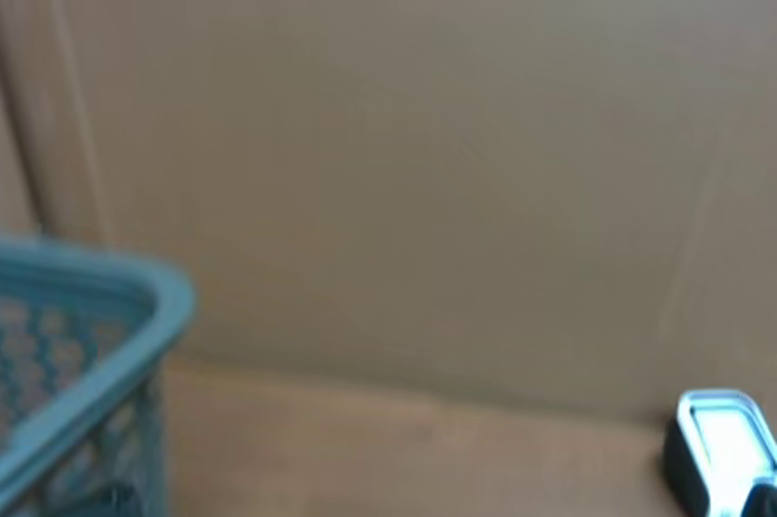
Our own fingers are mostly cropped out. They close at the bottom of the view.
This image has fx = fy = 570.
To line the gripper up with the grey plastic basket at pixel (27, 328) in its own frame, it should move 0.265 meters left and 0.096 meters down.
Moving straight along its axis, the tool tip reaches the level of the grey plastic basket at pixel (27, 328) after 0.252 meters.
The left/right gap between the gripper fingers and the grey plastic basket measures 0.265 meters left.
